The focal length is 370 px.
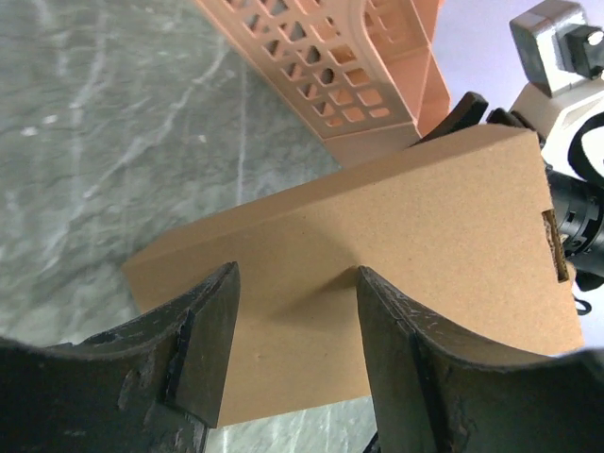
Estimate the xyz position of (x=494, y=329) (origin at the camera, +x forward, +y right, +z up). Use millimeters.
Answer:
(153, 81, -42)

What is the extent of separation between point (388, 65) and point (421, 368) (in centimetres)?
31.4

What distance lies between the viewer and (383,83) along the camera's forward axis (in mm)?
253

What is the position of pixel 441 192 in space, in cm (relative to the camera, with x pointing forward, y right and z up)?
(14.5, 5.5, 1.5)

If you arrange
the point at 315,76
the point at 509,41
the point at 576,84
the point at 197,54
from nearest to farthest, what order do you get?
the point at 576,84, the point at 197,54, the point at 315,76, the point at 509,41

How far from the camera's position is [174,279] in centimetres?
16.7

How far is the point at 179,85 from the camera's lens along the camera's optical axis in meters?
0.221

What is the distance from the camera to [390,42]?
0.315m

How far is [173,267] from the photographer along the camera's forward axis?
16.6 cm

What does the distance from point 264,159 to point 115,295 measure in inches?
5.54

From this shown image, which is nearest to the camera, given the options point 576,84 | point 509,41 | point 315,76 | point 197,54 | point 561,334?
point 561,334

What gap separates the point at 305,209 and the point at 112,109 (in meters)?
0.120

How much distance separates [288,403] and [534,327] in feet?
0.371

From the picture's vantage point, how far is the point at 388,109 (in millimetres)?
278

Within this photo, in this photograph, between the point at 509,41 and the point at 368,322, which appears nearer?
the point at 368,322

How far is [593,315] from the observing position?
55.9 cm

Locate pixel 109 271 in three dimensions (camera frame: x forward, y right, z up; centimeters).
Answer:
(18.9, -9.9, -2.2)

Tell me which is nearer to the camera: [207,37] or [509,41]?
[207,37]

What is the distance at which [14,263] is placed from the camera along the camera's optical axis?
158mm

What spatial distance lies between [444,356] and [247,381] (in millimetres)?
127

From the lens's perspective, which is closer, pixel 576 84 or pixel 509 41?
pixel 576 84

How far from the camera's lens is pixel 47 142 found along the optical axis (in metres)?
0.167

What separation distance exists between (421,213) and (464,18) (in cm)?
53.3
